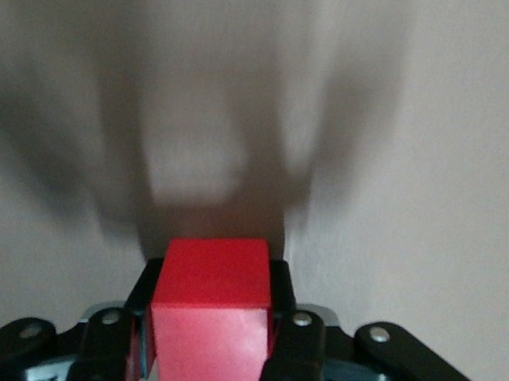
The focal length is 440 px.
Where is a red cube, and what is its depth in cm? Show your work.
Position in the image: (212, 295)
Opposite edges: (152, 315), (270, 315)
Span in pixels = 270 - 152 = 118 px
Real span: about 3.4 cm
Depth = focal length * real span / span in pixels = 440 * 3.4 / 118 = 12.7 cm
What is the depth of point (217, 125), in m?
0.141
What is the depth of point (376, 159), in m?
0.146
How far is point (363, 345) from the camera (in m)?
0.107
